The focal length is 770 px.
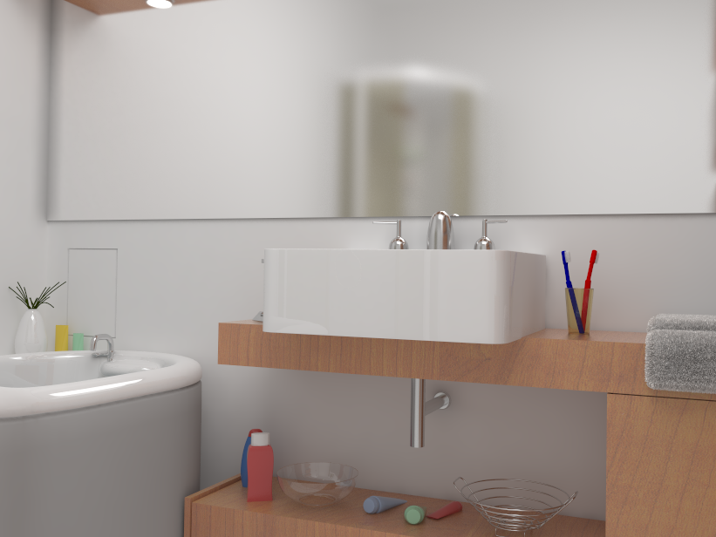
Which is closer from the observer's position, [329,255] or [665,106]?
[329,255]

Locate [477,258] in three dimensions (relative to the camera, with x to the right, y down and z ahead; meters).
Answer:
(0.28, -0.02, 1.79)

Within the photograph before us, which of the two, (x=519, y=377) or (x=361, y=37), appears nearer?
(x=519, y=377)

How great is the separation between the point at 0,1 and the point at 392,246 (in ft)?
5.68

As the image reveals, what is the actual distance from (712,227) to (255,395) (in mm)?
1540

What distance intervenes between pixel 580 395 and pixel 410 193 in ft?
2.61

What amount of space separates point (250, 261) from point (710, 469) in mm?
1568

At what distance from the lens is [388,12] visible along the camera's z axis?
2.47 meters

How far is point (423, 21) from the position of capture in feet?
7.93

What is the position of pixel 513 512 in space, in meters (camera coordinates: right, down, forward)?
(0.45, 0.71, 2.27)

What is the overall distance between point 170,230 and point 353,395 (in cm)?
91

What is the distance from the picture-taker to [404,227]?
245 cm

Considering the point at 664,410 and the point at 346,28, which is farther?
the point at 346,28

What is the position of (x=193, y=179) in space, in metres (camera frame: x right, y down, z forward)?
(-0.59, -0.32, 2.76)

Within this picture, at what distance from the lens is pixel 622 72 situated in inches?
85.7

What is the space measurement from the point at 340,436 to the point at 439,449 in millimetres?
340

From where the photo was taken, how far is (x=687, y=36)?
211cm

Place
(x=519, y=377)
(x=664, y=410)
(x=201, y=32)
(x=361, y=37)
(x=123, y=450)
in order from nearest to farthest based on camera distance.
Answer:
(x=664, y=410)
(x=519, y=377)
(x=123, y=450)
(x=361, y=37)
(x=201, y=32)

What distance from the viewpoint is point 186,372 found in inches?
93.8

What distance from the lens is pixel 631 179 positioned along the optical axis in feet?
7.10

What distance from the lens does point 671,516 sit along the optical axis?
1.80m

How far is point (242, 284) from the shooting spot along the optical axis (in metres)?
2.69

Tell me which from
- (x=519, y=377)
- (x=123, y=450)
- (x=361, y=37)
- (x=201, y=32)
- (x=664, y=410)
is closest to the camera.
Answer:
(x=664, y=410)
